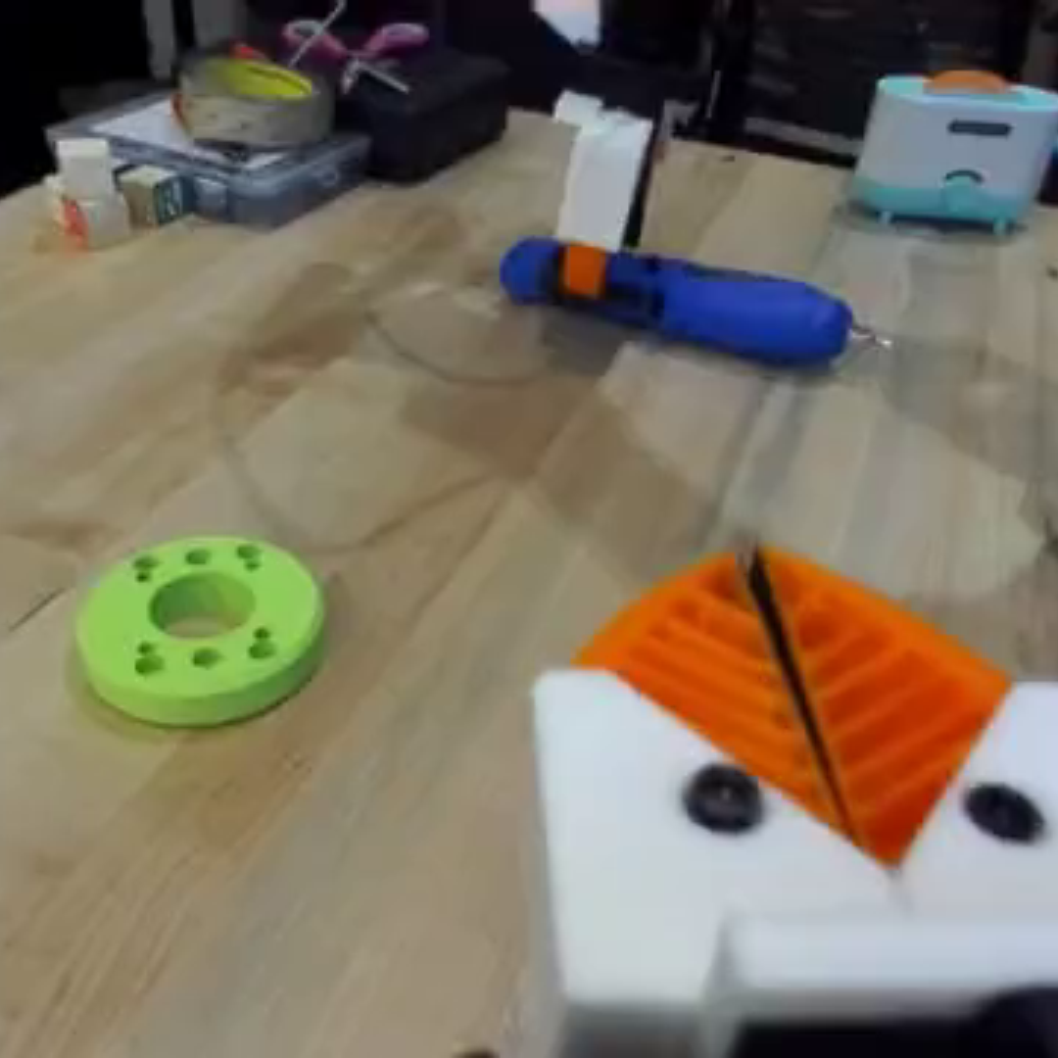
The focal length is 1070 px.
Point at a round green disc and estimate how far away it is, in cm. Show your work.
Position in the image: (201, 612)
Opposite edges: (77, 631), (321, 631)
Size in pixels = 321 - 77 = 244 px
Real size ≈ 8.5 cm
Depth = focal length × real size / size in pixels = 1070 × 8.5 / 244 = 37.3 cm
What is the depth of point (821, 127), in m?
1.799
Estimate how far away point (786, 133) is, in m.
1.831
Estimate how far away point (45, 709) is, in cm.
37.3
